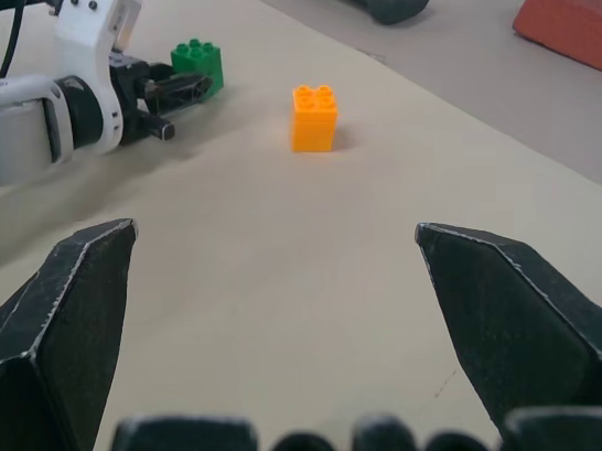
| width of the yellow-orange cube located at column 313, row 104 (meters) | 0.032 |
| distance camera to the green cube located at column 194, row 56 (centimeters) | 35.9 |
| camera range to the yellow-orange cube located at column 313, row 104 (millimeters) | 319 |
